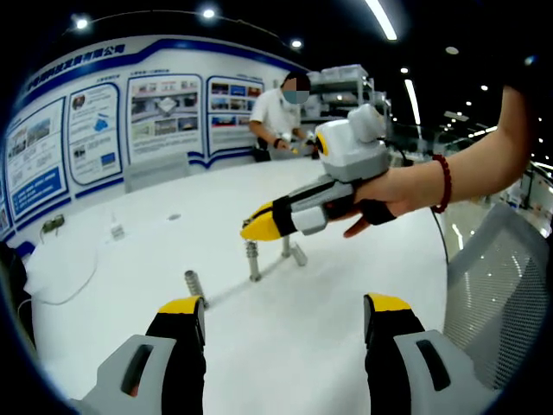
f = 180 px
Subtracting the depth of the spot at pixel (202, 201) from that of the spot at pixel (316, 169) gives 0.519 m.
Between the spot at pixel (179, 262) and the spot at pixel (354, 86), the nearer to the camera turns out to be the spot at pixel (179, 262).
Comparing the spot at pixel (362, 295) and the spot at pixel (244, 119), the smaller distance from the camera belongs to the spot at pixel (362, 295).
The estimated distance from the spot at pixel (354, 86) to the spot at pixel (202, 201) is 2.501 m.
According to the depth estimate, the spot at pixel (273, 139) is 1.355 m from the camera.
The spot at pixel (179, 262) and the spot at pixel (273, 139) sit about 1.268 m from each other.
